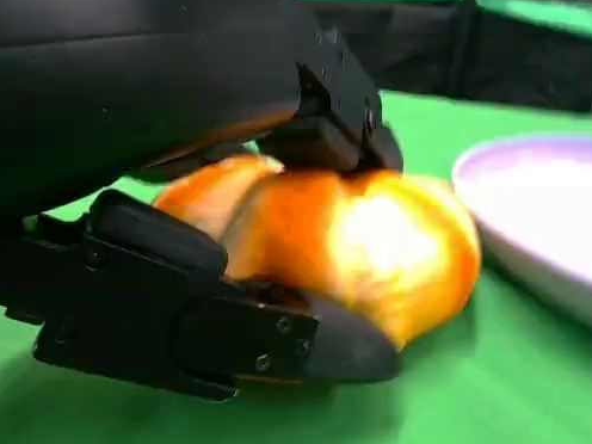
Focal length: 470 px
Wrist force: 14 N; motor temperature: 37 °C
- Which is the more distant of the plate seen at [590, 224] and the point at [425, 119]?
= point at [425, 119]
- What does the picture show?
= A black gripper is around a shiny orange and whitish object on a green surface, with a pale pinkish dish on the right.
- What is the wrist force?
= The wrist force is 14 N.
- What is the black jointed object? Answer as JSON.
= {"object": "robot gripper"}
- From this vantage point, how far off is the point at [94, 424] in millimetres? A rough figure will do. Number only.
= 118
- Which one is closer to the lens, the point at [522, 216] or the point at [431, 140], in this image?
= point at [522, 216]
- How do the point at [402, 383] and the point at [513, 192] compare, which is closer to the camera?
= point at [402, 383]
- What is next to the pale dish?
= The shiny orange object
